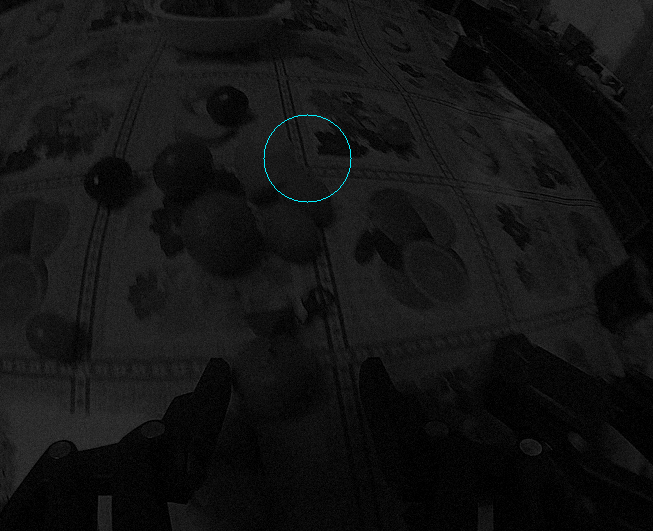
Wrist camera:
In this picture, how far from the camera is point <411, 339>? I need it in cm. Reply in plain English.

Somewhere near 16.5 centimeters.

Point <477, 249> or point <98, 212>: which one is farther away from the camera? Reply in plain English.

It would be point <477, 249>.

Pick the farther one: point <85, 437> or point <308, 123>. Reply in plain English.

The farther one is point <308, 123>.

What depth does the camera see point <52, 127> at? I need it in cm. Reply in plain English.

Looks like 17.5 centimeters.

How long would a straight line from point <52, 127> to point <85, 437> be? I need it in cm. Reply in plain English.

About 22.9 centimeters, straight-line.

